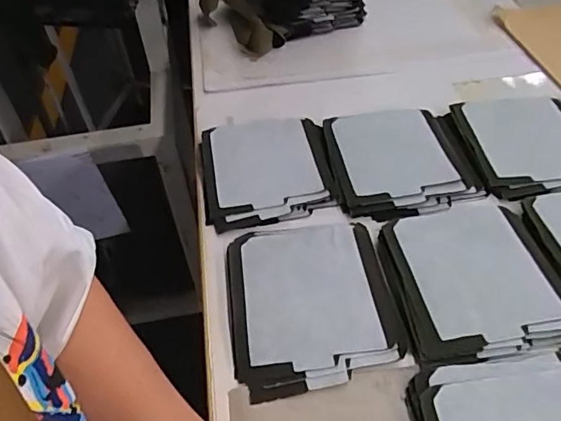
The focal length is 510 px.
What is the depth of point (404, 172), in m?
0.538
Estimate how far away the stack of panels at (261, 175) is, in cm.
54.5
